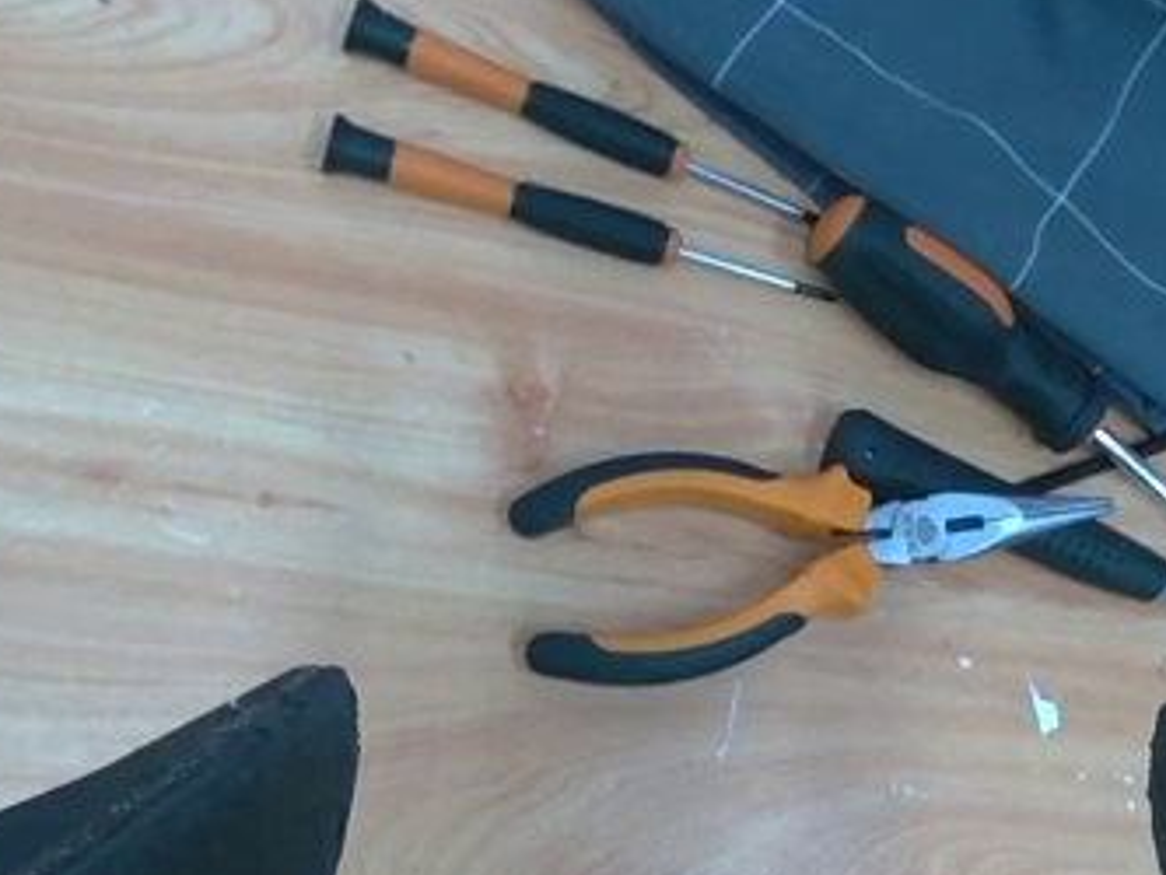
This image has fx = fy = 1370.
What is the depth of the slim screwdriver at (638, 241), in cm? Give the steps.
Actual span ≈ 13.8 cm
Edges: (330, 143), (820, 300)
Apparent span = √((820 − 330)² + (300 − 143)²) = 515 px
Distance from the camera = focal length × actual span ÷ apparent span = 1370 × 13.8 ÷ 515 = 36.7 cm
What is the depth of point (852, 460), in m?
0.369
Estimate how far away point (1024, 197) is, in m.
0.387
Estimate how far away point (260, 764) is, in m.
0.122
